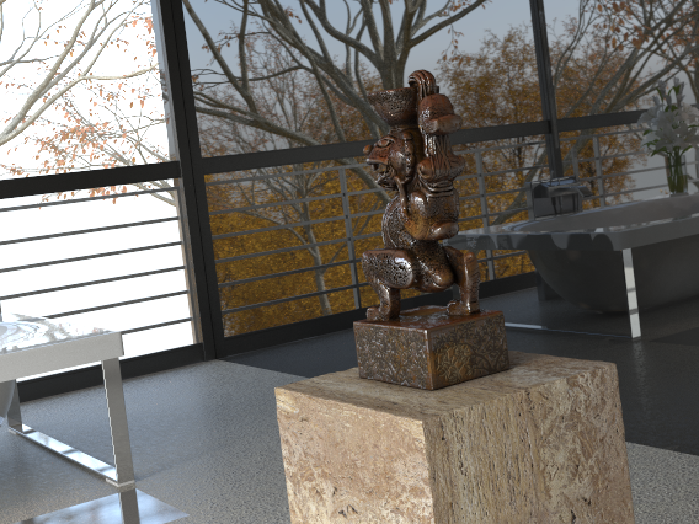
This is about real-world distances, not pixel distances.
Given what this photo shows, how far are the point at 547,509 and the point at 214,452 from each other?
9.33ft

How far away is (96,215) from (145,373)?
6.62ft

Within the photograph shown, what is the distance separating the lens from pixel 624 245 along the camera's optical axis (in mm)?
3278

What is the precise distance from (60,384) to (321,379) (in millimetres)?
4335

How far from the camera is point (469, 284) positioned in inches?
52.2

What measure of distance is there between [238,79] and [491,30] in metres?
1.91

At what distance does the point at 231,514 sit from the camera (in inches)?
127

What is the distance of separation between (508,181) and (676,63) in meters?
0.83

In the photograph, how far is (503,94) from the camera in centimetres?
363

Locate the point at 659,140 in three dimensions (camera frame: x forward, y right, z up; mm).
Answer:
(3095, 893, 349)

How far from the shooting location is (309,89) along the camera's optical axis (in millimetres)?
4696

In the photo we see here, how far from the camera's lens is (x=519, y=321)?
3.75 m

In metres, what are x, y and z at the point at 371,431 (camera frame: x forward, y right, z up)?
(1.24, 0.02, -0.19)

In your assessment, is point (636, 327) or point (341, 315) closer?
point (636, 327)

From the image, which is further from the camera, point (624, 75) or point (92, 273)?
point (92, 273)

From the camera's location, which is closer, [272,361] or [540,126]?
[540,126]

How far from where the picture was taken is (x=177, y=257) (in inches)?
308

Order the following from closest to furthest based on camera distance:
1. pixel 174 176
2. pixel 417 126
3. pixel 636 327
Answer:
pixel 417 126 → pixel 636 327 → pixel 174 176

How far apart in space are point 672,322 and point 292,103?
7.35 ft

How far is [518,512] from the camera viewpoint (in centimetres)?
122

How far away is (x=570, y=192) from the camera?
3438 mm

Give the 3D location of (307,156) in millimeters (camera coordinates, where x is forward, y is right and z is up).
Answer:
(4802, -187, 464)

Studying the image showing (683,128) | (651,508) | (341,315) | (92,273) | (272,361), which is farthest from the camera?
(92,273)
